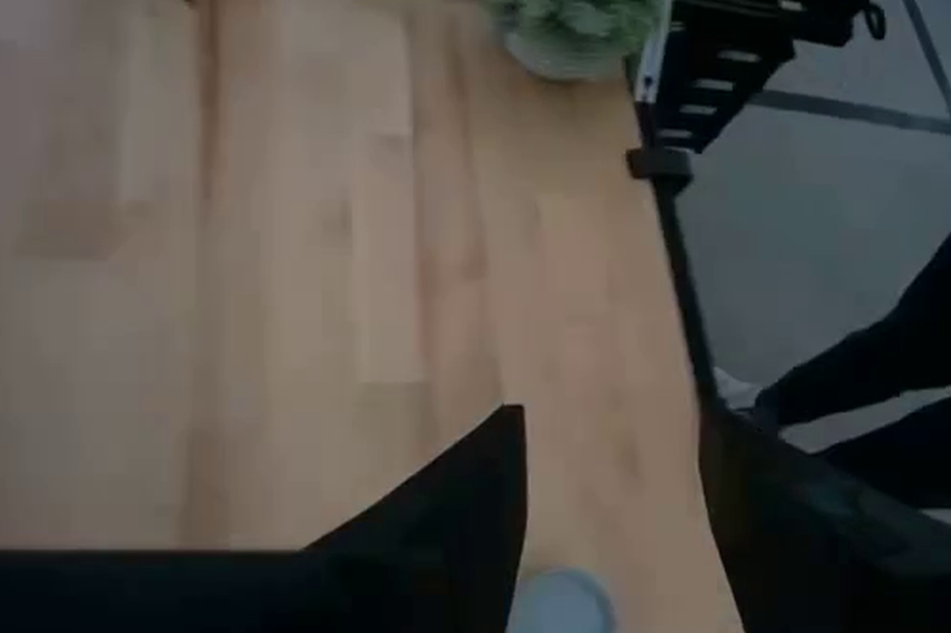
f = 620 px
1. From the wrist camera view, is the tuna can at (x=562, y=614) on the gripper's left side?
Yes.
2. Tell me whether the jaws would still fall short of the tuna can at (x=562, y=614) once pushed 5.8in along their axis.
Yes.
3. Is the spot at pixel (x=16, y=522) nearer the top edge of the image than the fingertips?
No.
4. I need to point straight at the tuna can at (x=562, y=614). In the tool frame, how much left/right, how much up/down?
0.6in left / 8.7in down.
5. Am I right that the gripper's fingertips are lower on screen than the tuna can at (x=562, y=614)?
No.
